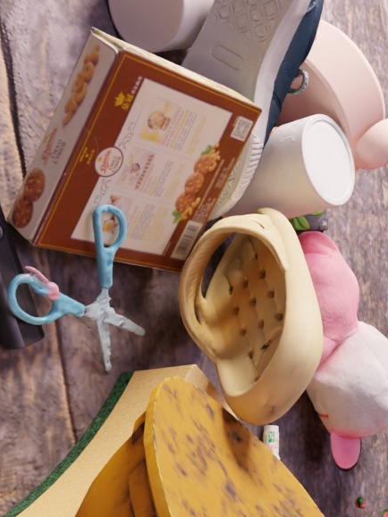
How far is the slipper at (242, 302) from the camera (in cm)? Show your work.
Edges: (223, 219), (282, 416)
Physical size across the view: about 15.1 cm
Size in the image = sqrt((282 - 223)^2 + (416 - 219)^2) = 206 px
Focal length: about 820 px
Depth = focal length * physical size / size in the image = 820 * 15.1 / 206 = 60.1 cm
